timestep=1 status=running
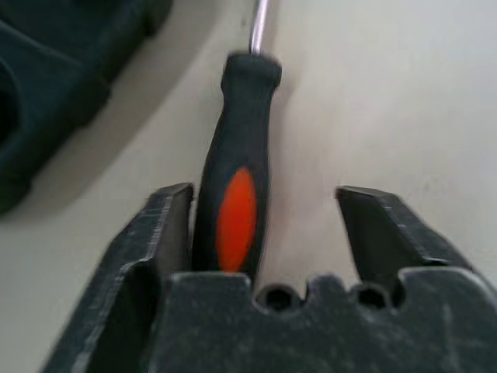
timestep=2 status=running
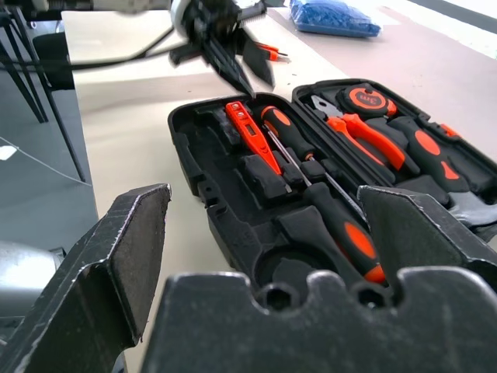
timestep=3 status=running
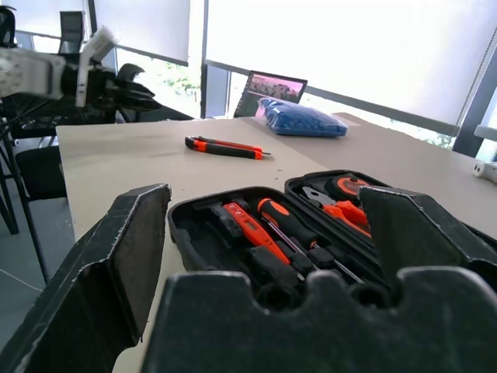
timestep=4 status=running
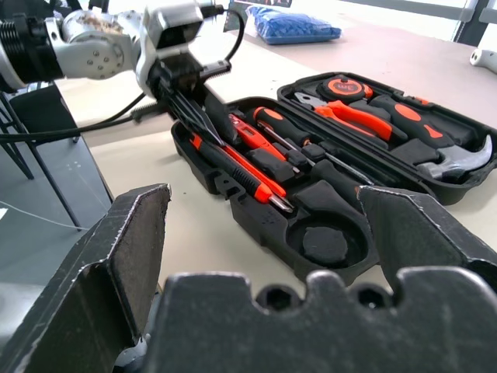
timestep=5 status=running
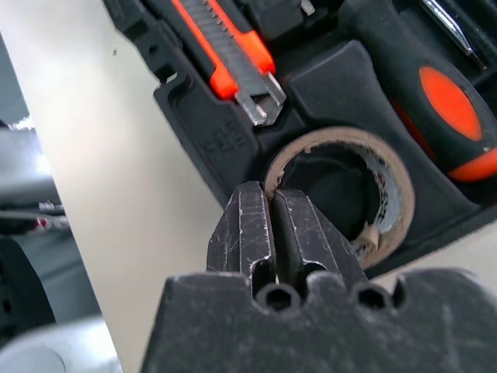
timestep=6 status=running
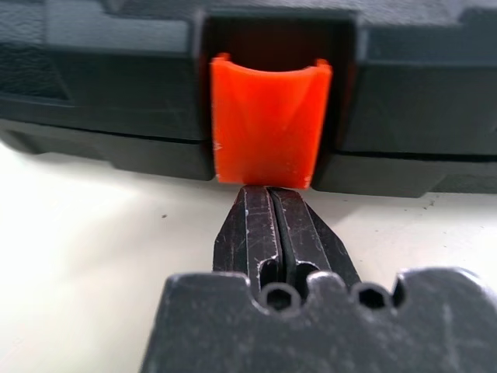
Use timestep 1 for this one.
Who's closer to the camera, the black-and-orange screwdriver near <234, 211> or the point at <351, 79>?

black-and-orange screwdriver near <234, 211>

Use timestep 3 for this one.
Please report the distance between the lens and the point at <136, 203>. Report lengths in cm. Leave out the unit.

7.5

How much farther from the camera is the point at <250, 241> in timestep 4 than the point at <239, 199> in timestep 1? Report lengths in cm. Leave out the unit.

14.7

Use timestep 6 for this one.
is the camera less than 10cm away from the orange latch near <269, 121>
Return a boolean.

True

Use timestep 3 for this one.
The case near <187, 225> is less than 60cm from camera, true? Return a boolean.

True

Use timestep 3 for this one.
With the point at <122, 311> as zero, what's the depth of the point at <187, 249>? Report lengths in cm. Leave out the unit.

19.8

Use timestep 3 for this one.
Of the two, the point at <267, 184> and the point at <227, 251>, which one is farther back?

point at <267, 184>

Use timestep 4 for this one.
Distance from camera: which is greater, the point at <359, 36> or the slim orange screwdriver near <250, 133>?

point at <359, 36>

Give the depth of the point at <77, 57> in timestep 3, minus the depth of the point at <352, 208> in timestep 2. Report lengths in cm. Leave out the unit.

19.3

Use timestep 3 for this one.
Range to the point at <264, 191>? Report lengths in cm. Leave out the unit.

36.9

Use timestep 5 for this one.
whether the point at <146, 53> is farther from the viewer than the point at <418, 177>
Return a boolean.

True

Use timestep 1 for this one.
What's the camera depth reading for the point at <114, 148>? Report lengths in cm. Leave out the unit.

11.9

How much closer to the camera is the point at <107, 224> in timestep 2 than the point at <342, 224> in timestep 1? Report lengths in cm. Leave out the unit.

5.4

